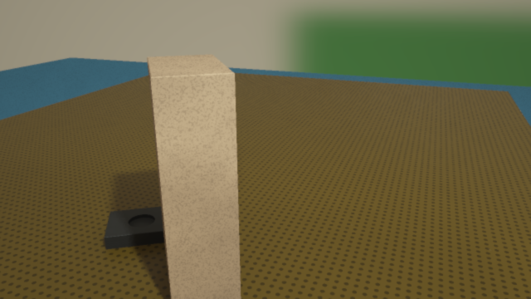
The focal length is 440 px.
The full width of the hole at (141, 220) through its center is 31 mm.
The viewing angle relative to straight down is 70 deg.
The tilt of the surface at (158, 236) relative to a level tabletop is 89 deg.
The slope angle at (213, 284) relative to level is 90 deg.
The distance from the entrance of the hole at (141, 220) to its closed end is 4 mm.
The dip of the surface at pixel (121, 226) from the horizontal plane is 0 deg.
